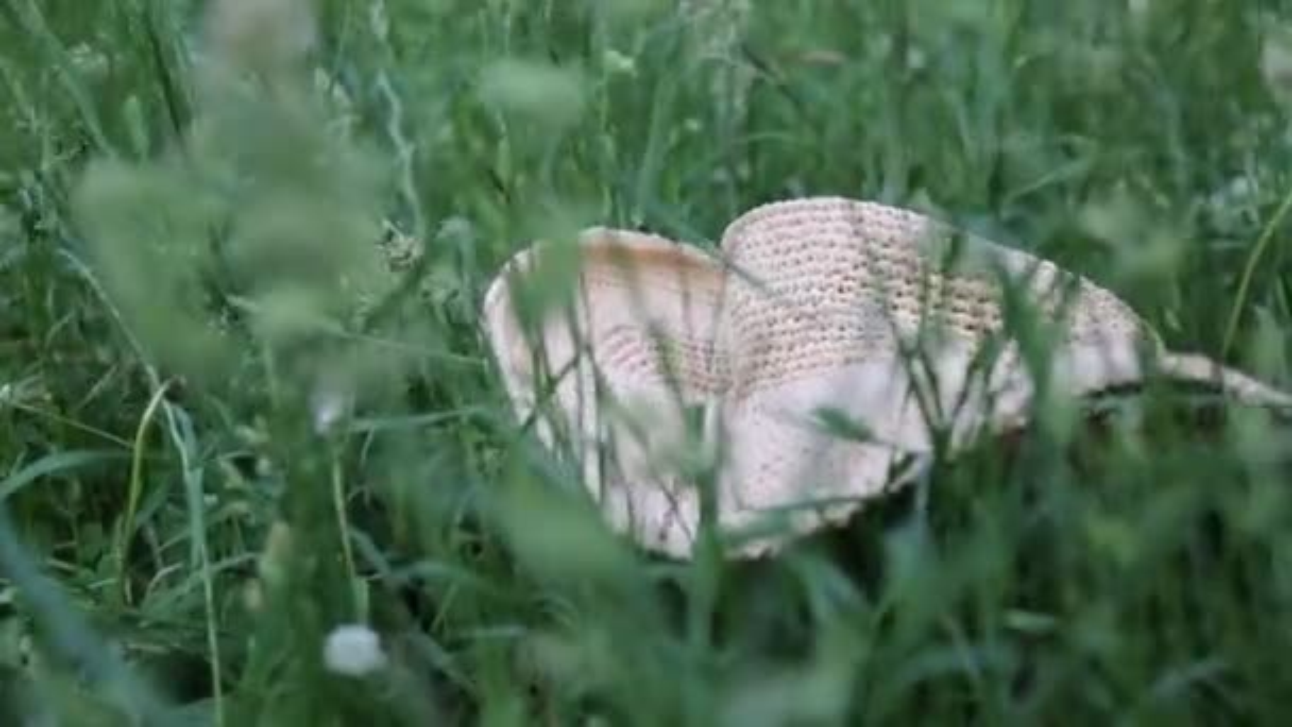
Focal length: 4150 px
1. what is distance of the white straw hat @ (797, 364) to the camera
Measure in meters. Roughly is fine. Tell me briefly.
Roughly 2.0 m.
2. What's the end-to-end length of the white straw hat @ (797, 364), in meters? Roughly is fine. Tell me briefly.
Looks like 0.4 m.
